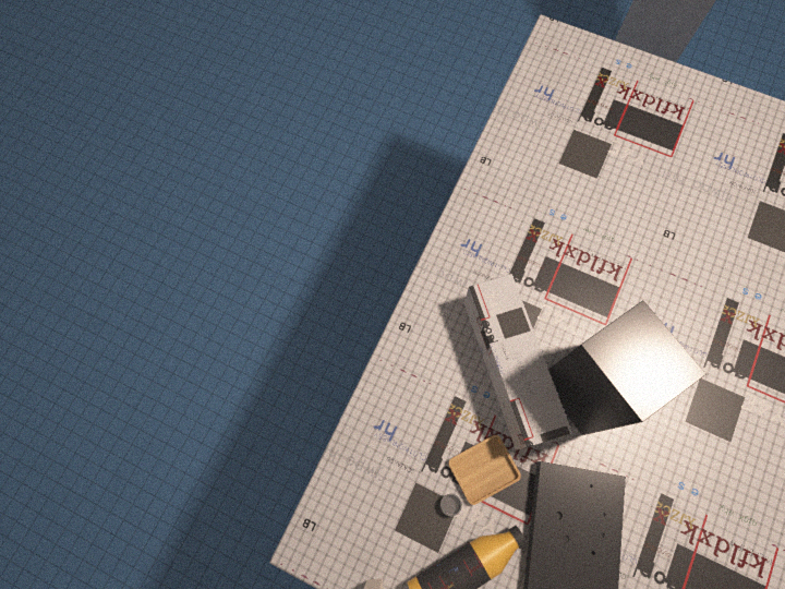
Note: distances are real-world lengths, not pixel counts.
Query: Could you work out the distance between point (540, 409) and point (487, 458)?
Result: About 13 centimetres.
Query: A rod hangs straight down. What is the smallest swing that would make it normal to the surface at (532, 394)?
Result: About 0 deg.
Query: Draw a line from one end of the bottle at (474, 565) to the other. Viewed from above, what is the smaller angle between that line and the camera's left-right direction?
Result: About 30 deg.
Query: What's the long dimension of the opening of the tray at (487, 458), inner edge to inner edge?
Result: About 8 centimetres.
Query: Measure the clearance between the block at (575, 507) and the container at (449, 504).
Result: About 11 centimetres.
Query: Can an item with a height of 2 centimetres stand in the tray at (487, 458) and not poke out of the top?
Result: No.
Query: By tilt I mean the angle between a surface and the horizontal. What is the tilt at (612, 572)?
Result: About 0 deg.
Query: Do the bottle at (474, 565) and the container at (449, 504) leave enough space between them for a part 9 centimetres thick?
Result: No.
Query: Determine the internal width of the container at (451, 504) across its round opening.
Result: About 3 centimetres.
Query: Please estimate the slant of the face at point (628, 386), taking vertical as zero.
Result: About 90 deg.
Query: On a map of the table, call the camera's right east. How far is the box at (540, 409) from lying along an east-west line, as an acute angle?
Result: About 73 deg.
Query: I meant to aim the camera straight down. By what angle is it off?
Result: About 17 deg.
